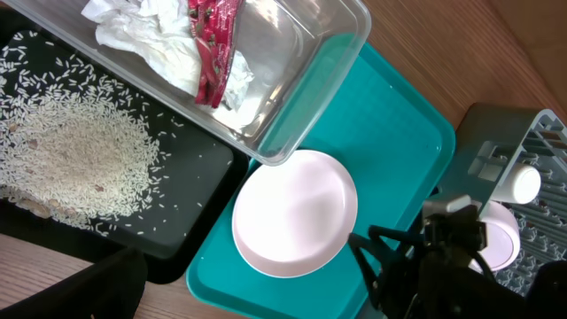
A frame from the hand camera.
In the camera picture, the jaws need to travel toward the red wrapper by going up.
In the gripper's forward direction, the gap from the tips to the red wrapper measures 24.8 centimetres.
Measured left/right from the fingertips, the red wrapper sits 7.0 centimetres left.
